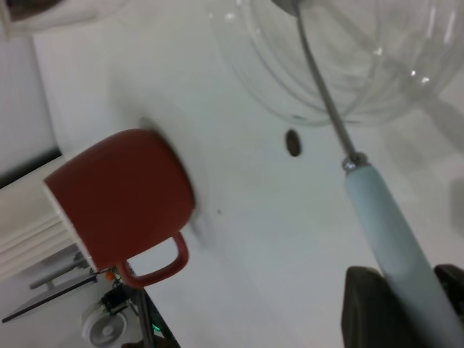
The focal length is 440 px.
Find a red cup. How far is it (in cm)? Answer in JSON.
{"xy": [119, 196], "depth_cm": 30.7}
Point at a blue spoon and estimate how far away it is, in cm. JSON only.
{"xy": [391, 231], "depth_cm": 10.4}
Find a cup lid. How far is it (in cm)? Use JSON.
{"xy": [362, 65], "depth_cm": 14.3}
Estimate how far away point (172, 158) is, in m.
0.329
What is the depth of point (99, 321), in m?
3.129
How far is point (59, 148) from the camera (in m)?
1.008
